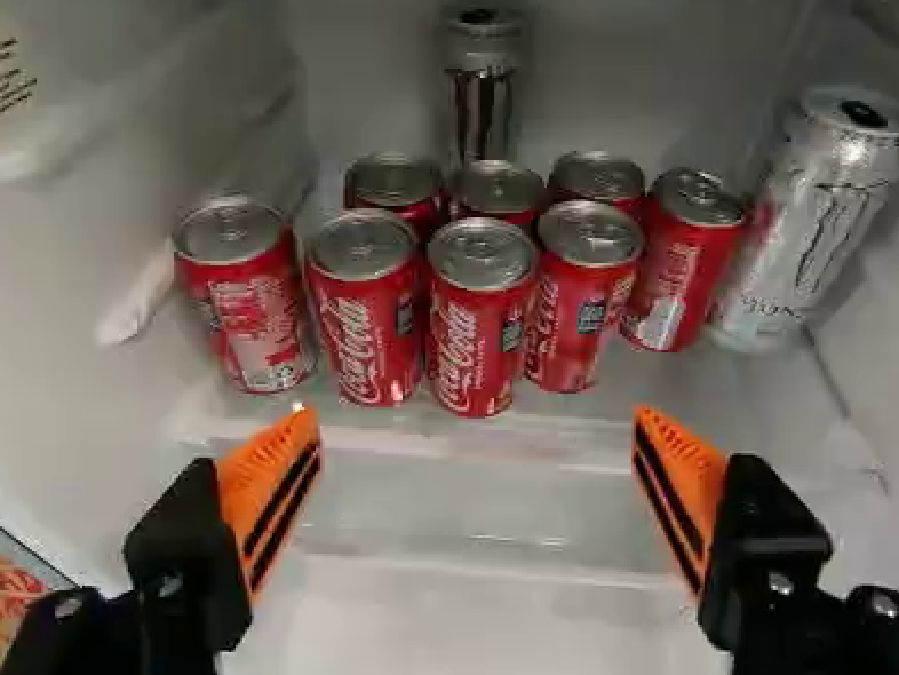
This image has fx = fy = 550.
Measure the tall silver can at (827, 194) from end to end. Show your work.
Actual size ≈ 15.5 cm
Opposite edges: (769, 351), (867, 89)
Size in pixels = √((867 - 769)² + (351 - 89)²) = 280 px
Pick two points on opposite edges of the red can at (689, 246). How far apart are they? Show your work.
Actual size ≈ 11.0 cm
Opposite edges: (667, 350), (706, 174)
Size in pixels = √((706 - 667)² + (350 - 174)²) = 180 px
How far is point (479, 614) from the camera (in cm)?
58.4
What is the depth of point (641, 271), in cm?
32.6
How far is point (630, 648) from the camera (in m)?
0.569
